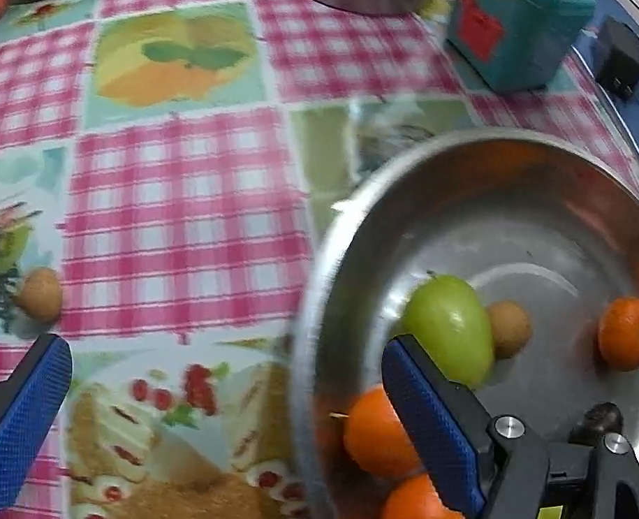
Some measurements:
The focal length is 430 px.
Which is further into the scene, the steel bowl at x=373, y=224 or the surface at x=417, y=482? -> steel bowl at x=373, y=224
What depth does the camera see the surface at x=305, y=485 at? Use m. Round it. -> 0.13
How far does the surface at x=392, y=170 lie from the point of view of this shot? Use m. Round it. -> 0.18
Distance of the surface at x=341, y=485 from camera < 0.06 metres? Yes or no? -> No
